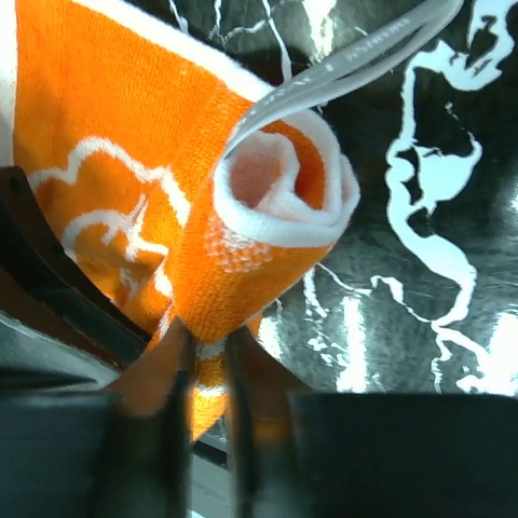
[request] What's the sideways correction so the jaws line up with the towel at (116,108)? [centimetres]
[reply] 3.4 to the left
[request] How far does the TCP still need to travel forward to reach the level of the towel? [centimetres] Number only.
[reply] 6.1
